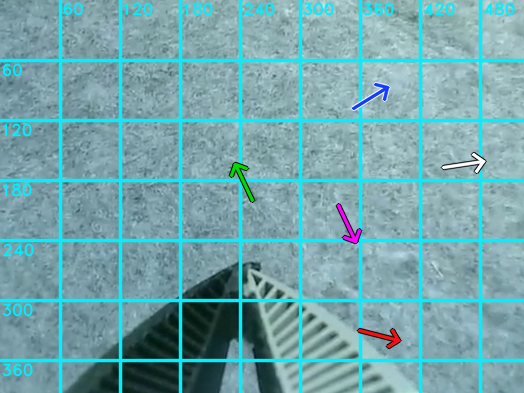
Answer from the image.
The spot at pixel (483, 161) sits 19 cm from the camera.
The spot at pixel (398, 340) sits 17 cm from the camera.
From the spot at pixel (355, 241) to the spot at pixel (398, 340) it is 4 cm.
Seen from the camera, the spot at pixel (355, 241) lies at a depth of 18 cm.
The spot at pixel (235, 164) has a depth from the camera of 20 cm.
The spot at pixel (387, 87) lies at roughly 21 cm from the camera.
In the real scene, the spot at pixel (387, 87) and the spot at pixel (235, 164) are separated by 7 cm, point to point.
